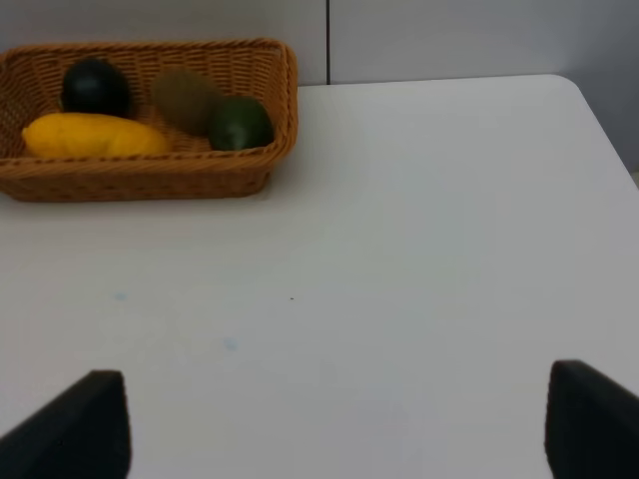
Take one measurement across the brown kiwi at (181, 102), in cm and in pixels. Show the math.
Physical span: about 5.2 cm
Endpoints: (173, 124), (194, 73)
Span in the image = sqrt((194 - 173)^2 + (124 - 73)^2) = 55 px
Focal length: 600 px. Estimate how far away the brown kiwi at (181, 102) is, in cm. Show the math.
Distance = focal length * physical span / span in the image = 600 * 5.2 / 55 = 56.7 cm
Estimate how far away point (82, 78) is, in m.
0.547
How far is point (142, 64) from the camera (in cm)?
60.5
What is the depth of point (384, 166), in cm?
54.1
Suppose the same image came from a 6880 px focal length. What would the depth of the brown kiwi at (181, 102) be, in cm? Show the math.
Distance = focal length * physical span / span in the image = 6880 * 5.2 / 55 = 650.5 cm
